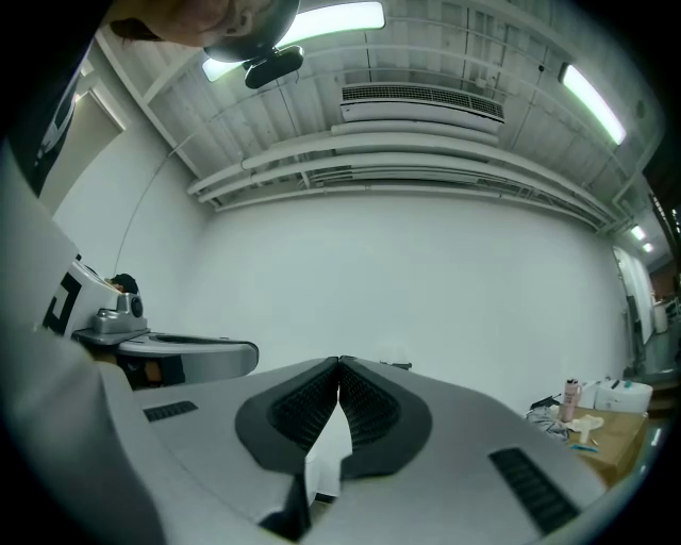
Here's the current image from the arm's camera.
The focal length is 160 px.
the surface at x=311, y=215 distance to camera (mm) ... 1391
farther from lens, the surface at x=403, y=194 or the surface at x=243, y=309 ... surface at x=403, y=194
camera range to the surface at x=247, y=259 (mm) ... 1306
the surface at x=460, y=167 depth estimate (mm) ... 1008
lens-to-surface at x=433, y=235 distance (mm) ... 1116
depth to the surface at x=434, y=351 (mm) ... 798
